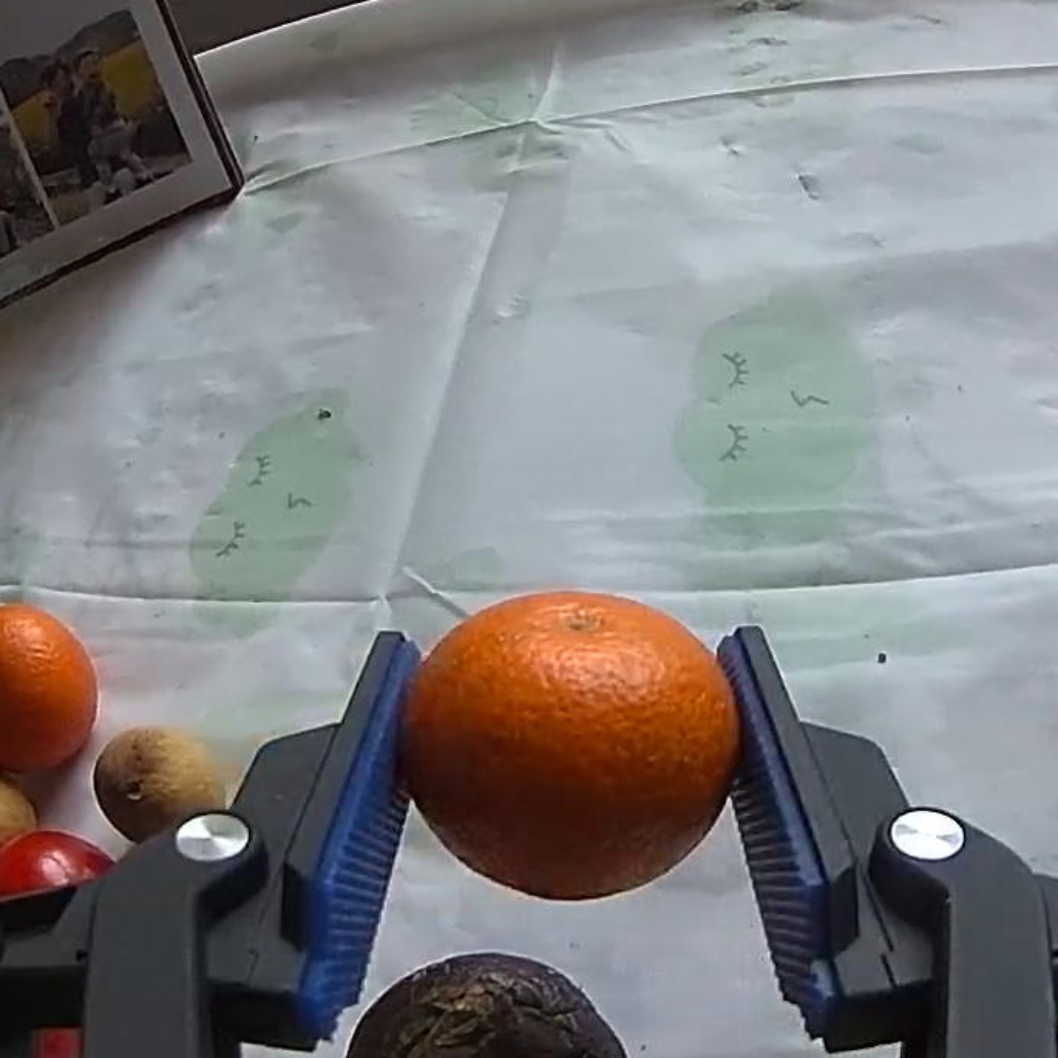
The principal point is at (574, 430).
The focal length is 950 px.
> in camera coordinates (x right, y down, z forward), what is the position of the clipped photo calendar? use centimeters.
[-22.5, -12.2, 33.2]
